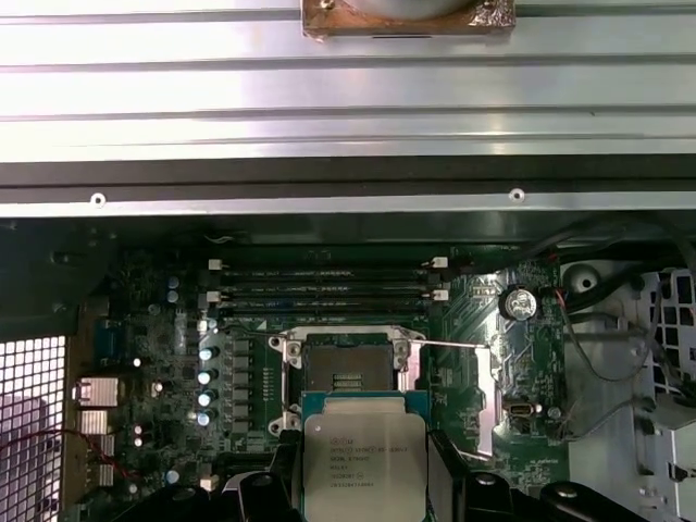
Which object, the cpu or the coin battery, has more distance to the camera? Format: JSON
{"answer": "coin battery"}
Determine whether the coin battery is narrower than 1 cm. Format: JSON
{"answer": false}
